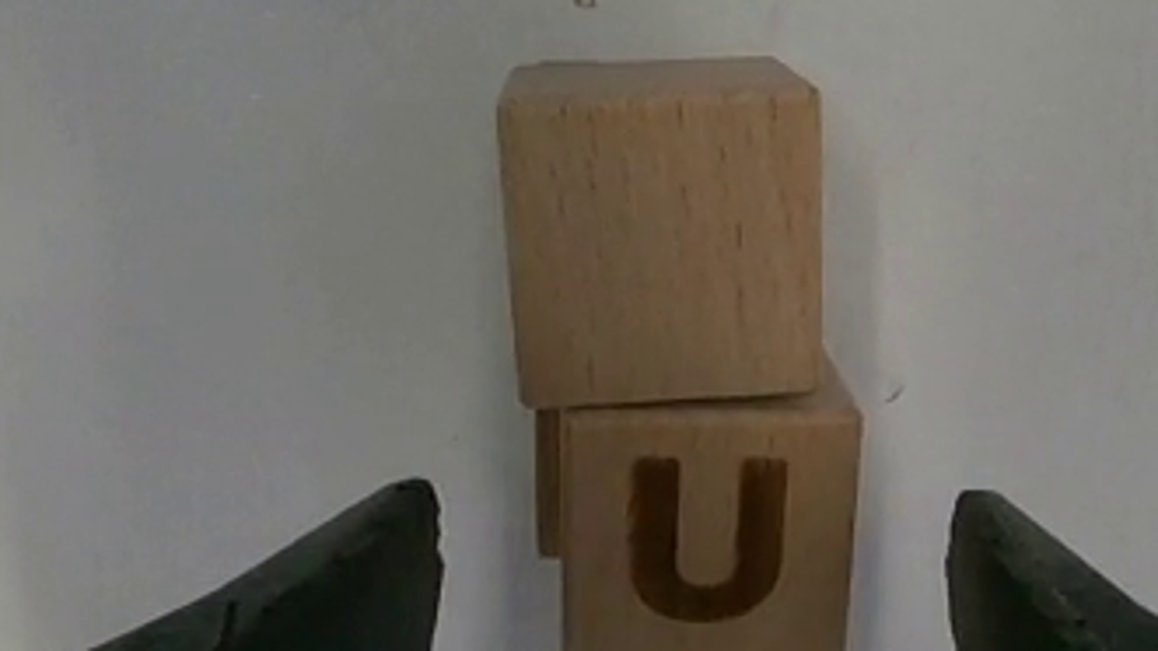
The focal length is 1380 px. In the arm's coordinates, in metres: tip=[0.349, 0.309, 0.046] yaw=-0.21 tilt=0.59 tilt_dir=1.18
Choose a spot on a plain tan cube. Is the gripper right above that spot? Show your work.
Plain tan cube: pixel (659, 180)
Spot straight below the gripper: (689, 517)
Gap right in the picture ≈ -0.003 m
Gap up in the picture ≈ 0.039 m
Picture right, in the arm's axes = (cos(yaw), sin(yaw)) = (cos(-0.21), sin(-0.21)) = (0.978, -0.208)
Picture up, in the arm's axes = (-sin(yaw), cos(yaw)) = (0.208, 0.978)
Move = gap right × picture right + gap up × picture up = -0.003 × (0.978, -0.208) + 0.039 × (0.208, 0.978) = (0.005, 0.039) m
Target = tip + move = (0.349, 0.309) + (0.005, 0.039) = (0.354, 0.348) m
Length of the move = √(0.005² + 0.039²) = 0.039 m
Lined up (within 0.02 m)? 0.039 ≥ 0.02, so no
